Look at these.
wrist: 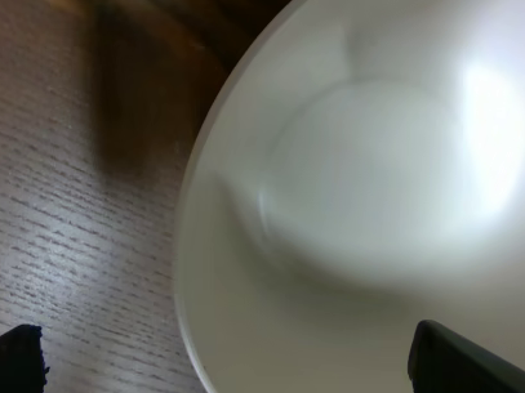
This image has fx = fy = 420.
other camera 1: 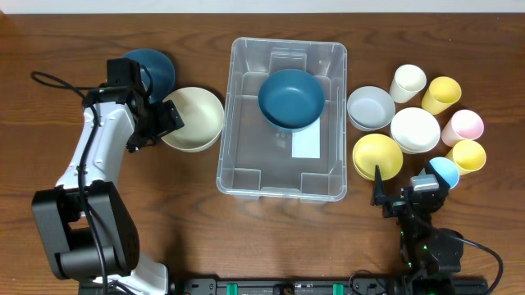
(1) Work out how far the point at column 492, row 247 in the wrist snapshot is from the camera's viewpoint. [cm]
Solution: 19.3 cm.
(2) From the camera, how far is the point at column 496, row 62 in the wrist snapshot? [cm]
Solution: 16.1 cm.
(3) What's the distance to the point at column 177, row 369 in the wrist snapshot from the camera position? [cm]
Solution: 18.5 cm.
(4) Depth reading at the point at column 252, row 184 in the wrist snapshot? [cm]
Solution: 17.1 cm.
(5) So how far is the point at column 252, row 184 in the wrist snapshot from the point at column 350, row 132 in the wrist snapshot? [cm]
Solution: 4.5 cm.
